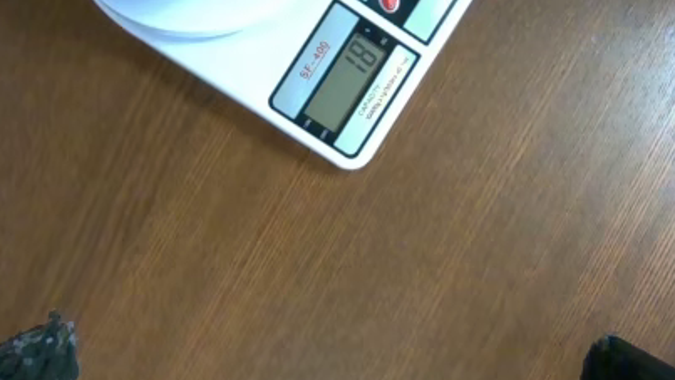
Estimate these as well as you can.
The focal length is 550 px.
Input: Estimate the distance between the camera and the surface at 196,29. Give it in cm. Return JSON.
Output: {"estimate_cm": 27}
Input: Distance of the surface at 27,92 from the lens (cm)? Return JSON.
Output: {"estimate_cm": 31}
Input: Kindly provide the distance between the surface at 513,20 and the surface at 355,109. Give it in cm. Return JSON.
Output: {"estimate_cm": 11}
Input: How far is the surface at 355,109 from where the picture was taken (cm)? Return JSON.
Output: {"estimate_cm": 29}
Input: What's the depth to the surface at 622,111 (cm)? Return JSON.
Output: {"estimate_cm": 30}
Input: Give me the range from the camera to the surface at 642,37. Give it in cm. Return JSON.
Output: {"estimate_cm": 30}
